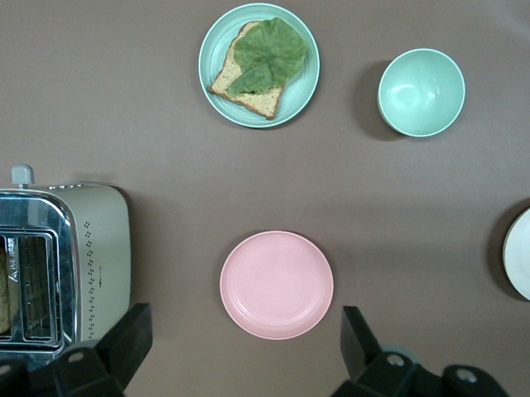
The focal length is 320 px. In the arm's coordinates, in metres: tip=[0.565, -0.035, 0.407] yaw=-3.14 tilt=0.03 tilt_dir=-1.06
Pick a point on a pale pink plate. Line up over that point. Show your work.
Pale pink plate: pixel (277, 277)
Spot straight below the gripper: (265, 222)
Offset right in the image ≈ 0.020 m
Offset up in the image ≈ -0.102 m
Image right, in the arm's axes = (cos(yaw), sin(yaw)) = (cos(-3.14), sin(-3.14)) = (-1.000, -0.002)
Image up, in the arm's axes = (-sin(yaw), cos(yaw)) = (0.002, -1.000)
Move = offset right × image right + offset up × image up = 0.020 × (-1.000, -0.002) + (-0.102) × (0.002, -1.000) = (-0.020, 0.102) m
Goal = tip + move = (0.565, -0.035) + (-0.020, 0.102) = (0.545, 0.067) m
Distance to move = √((-0.020)² + 0.102²) = 0.104 m
Lined up before moving (within 0.02 m)? 0.104 ≥ 0.02, so no
